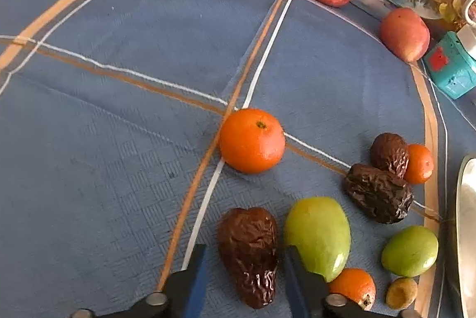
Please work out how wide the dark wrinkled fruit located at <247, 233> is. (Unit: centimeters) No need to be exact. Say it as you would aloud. Three centimetres
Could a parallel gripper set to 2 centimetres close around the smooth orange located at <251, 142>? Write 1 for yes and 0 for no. 0
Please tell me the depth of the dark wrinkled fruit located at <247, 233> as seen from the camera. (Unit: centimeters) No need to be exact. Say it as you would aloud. Twelve centimetres
